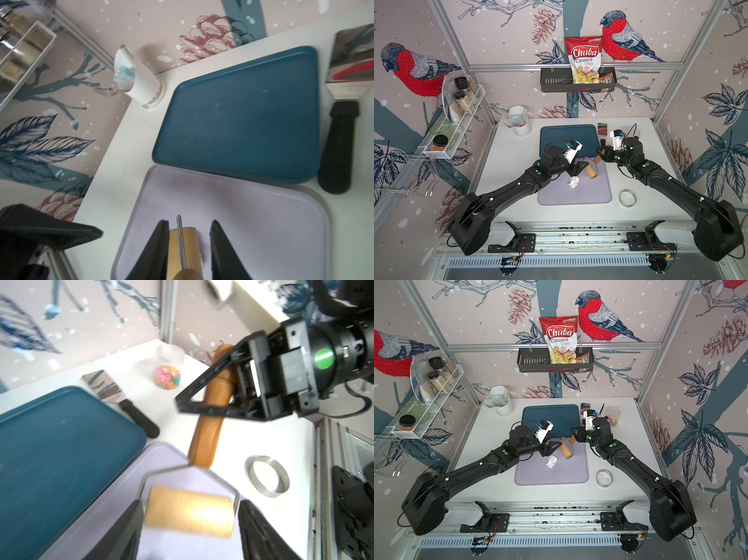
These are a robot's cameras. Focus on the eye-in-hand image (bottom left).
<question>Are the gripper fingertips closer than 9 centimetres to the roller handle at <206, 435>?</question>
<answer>Yep</answer>
